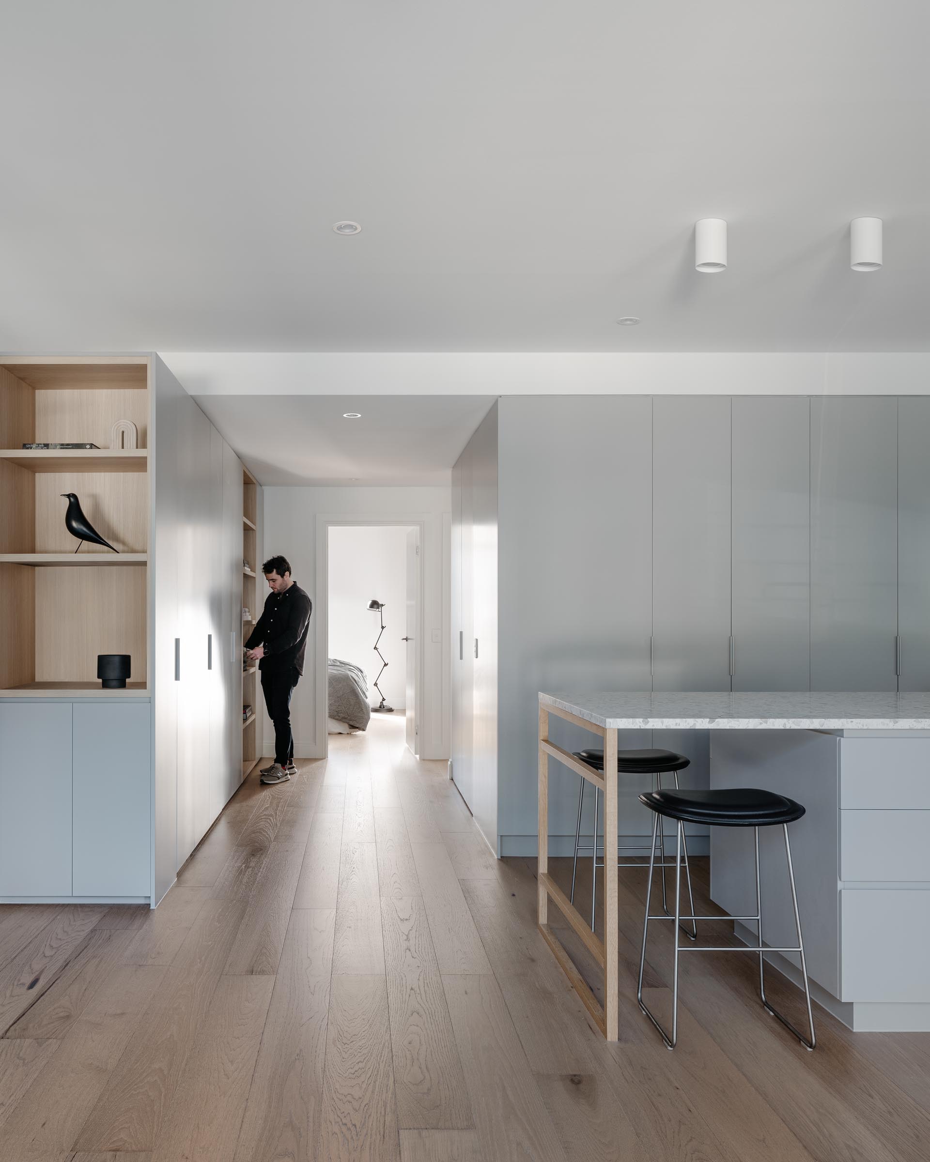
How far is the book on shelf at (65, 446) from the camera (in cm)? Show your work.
Edge pixels: (22, 446), (98, 446)
Physical size ~ 31.9 cm
Apparent size = 98 - 22 = 76 px
Focal length ~ 870 px
Distance from the camera = focal length * physical size / apparent size = 870 * 31.9 / 76 = 365.2 cm
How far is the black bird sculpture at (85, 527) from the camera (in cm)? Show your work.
Edge pixels: (69, 492), (116, 552)
Physical size ~ 32.7 cm
Apparent size = sqrt((116 - 69)**2 + (552 - 492)**2) = 76 px
Distance from the camera = focal length * physical size / apparent size = 870 * 32.7 / 76 = 374.3 cm
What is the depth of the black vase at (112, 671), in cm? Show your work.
Edge pixels: (114, 654), (114, 688)
Physical size ~ 14.5 cm
Apparent size = 688 - 654 = 34 px
Distance from the camera = focal length * physical size / apparent size = 870 * 14.5 / 34 = 371.0 cm
